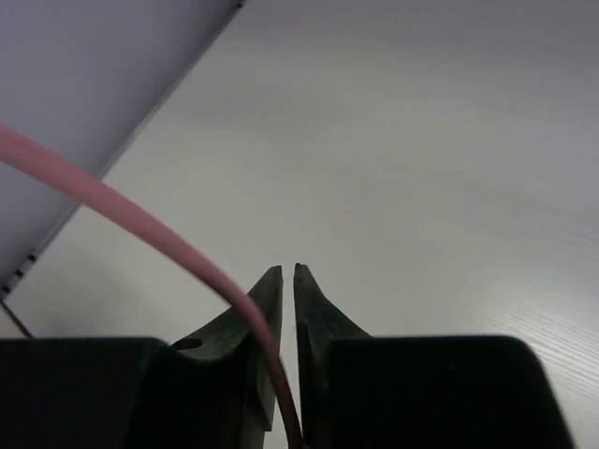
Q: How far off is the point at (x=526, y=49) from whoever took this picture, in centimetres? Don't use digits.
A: Forty-three centimetres.
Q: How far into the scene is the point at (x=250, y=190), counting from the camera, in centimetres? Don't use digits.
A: Forty-eight centimetres.
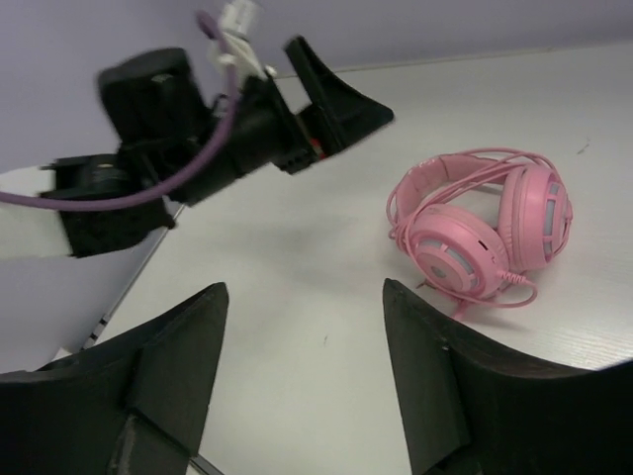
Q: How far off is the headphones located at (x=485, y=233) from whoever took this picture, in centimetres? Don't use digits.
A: Thirty-five centimetres.
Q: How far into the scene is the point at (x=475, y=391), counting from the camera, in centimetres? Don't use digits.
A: Six centimetres.
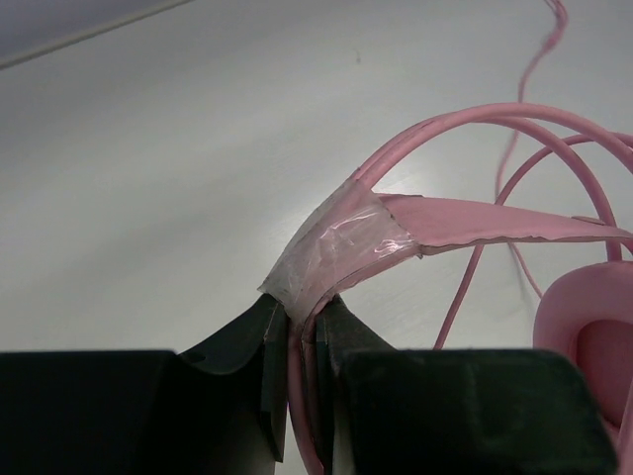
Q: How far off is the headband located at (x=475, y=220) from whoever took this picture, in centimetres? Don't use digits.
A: Thirteen centimetres.
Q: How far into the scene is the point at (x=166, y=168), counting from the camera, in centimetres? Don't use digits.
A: Forty-six centimetres.
